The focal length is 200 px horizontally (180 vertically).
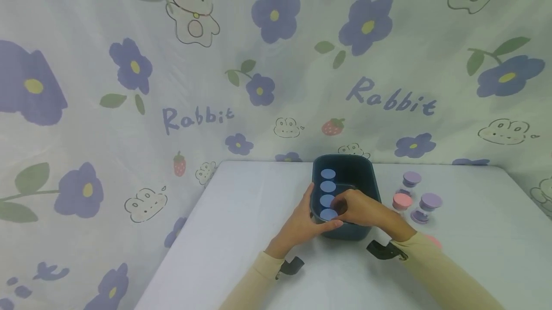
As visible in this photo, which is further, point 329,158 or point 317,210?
point 329,158

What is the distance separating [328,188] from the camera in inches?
21.73

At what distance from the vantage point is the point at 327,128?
26.16 inches

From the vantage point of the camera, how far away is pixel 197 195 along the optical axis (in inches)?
28.81

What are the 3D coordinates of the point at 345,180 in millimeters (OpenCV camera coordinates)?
(214, 88, 612)

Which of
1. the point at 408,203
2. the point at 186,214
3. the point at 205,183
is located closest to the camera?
the point at 408,203

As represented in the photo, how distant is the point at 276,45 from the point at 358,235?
1.874 feet

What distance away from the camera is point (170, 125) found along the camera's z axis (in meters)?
0.59

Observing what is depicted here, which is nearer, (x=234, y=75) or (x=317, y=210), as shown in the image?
(x=317, y=210)

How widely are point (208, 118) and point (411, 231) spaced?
0.64m

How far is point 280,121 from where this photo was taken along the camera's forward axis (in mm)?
685

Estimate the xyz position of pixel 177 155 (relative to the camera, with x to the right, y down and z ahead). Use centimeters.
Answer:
(-30.1, 0.0, 63.0)

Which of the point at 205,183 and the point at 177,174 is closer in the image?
the point at 177,174

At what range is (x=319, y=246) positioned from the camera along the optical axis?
0.53 metres

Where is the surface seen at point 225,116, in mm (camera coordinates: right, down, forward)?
(-172, -146, 694)

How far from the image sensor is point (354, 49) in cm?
47.0

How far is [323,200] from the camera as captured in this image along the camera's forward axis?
52.4 centimetres

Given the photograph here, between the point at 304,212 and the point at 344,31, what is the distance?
468mm

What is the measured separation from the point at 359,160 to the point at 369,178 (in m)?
0.06

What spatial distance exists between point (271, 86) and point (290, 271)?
0.53 meters

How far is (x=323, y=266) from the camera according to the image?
19.11 inches

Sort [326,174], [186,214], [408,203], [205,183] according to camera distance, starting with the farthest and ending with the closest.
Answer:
[205,183] > [186,214] > [326,174] > [408,203]

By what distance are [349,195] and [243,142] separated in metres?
0.48
